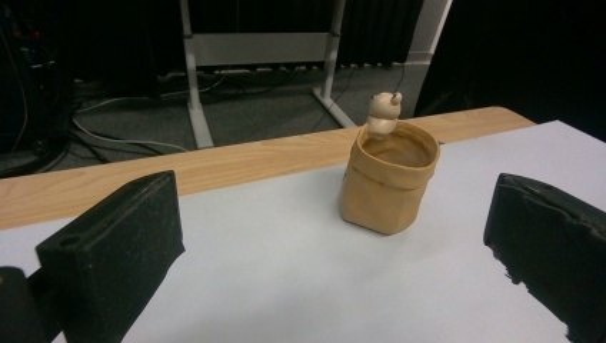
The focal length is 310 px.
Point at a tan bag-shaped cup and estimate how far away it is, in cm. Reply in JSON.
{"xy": [392, 202], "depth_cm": 24.7}
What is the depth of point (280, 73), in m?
2.18
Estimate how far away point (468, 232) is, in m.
0.29
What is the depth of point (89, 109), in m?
1.60
